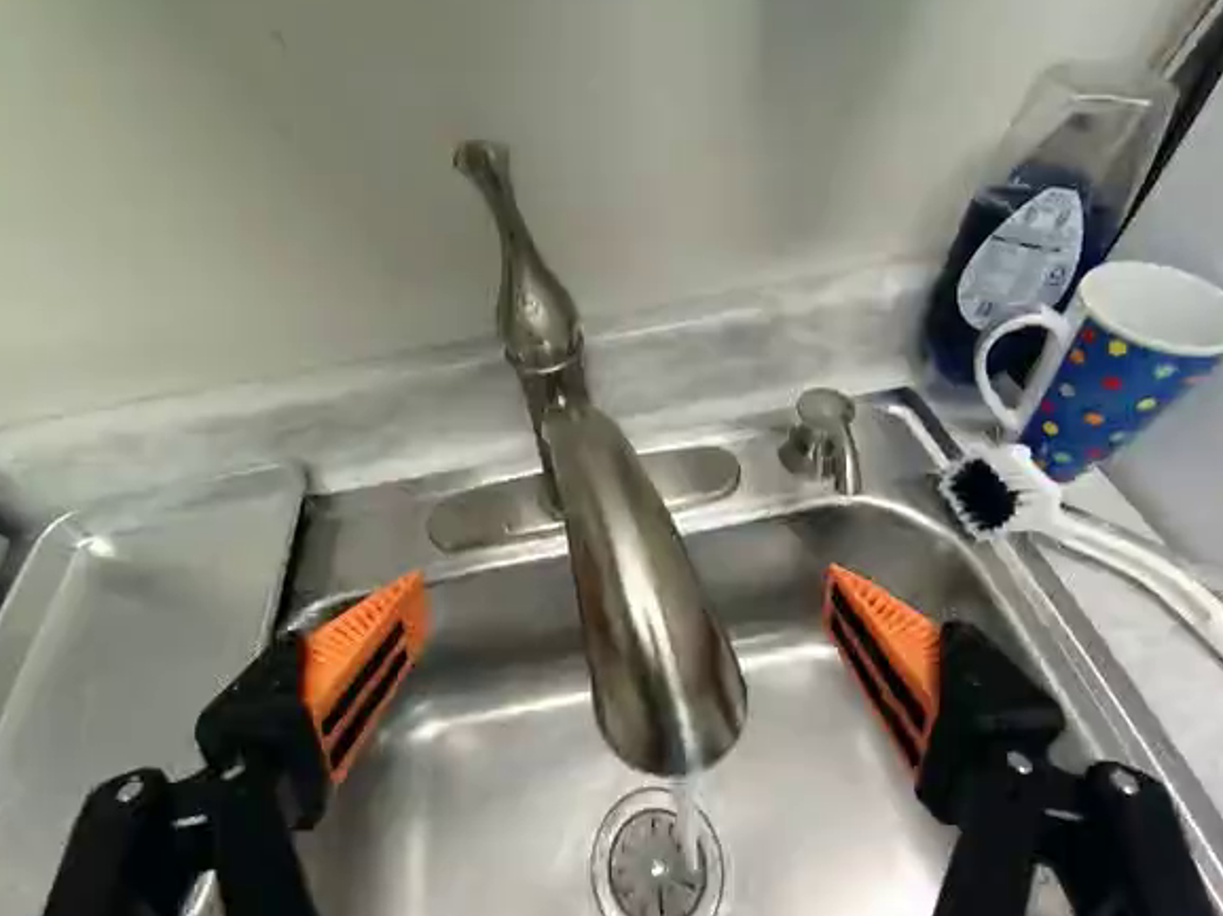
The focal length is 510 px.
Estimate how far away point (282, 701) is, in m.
0.116
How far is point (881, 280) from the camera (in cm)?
41.9
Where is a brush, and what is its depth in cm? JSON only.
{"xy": [993, 487], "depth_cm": 34.4}
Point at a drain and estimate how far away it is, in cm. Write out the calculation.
Location: (654, 857)
Edges: (591, 868), (722, 868)
Size in the image = 722 - 591 = 131 px
Physical size ~ 11.5 cm
Depth = focal length * physical size / size in the image = 510 * 11.5 / 131 = 44.8 cm
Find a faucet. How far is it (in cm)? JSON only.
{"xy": [669, 692], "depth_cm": 15.2}
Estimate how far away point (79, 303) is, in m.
0.335
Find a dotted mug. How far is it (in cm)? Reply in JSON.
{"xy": [1143, 328], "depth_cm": 30.0}
